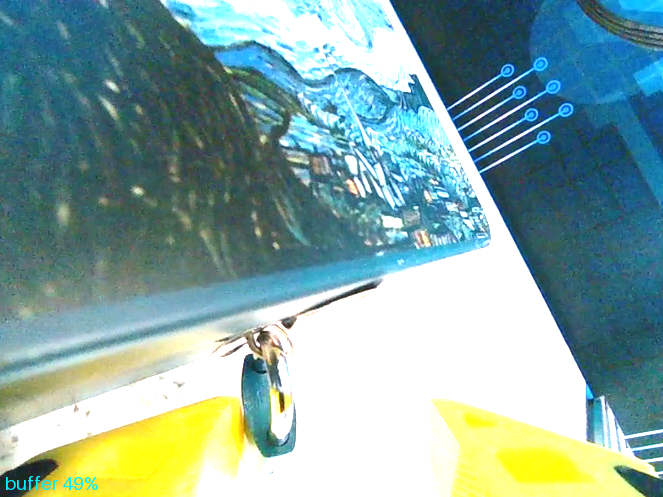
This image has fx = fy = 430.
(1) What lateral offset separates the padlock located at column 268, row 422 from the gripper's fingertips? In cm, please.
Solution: Left 1.3 centimetres.
